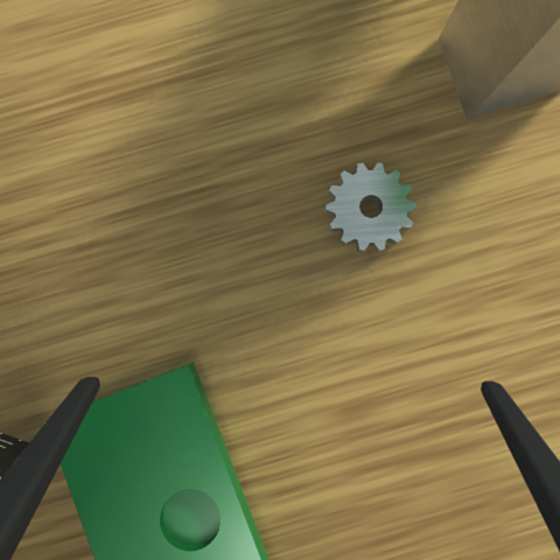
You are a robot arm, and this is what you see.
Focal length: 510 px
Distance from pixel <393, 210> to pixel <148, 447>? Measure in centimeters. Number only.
14.7

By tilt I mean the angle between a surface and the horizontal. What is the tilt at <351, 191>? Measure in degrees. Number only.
0

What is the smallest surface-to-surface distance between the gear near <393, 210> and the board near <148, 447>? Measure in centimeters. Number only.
8.5

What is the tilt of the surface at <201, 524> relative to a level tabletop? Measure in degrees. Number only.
0

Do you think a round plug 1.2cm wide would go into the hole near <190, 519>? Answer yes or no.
yes

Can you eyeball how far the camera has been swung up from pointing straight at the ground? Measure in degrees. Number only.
4

